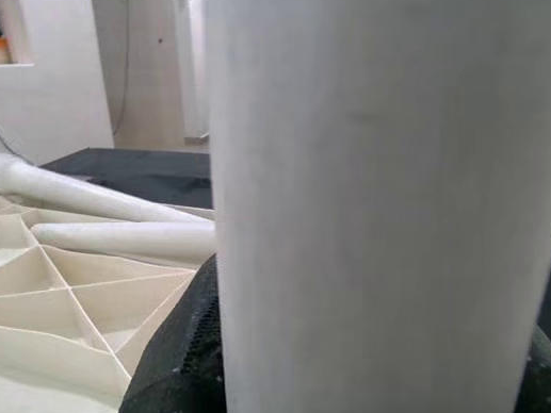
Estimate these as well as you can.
I'd like the distance from the camera to the spot at (x=64, y=411).
(A) 234 millimeters (B) 1810 millimeters (C) 915 millimeters (D) 463 millimeters
Answer: A
How far away does the spot at (x=291, y=77) sit from the point where this was shot?
(A) 13 millimeters (B) 25 millimeters (C) 7 millimeters (D) 47 millimeters
Answer: D
Checking: how far is the spot at (x=490, y=295) from my camera right now?
(A) 26 millimeters (B) 12 millimeters (C) 53 millimeters
Answer: C
Estimate the camera's range to the spot at (x=172, y=331).
(A) 45 millimeters (B) 67 millimeters
Answer: B
In this photo, does the spot at (x=435, y=292) lie less than 36 millimeters from the point the shot was taken from?
(A) No (B) Yes
Answer: A
Where along the depth axis is the spot at (x=368, y=112), counting from the camera?
(A) 46 millimeters (B) 21 millimeters
Answer: A
Camera distance of the spot at (x=438, y=112)?
(A) 21 millimeters (B) 94 millimeters (C) 45 millimeters (D) 10 millimeters
Answer: C
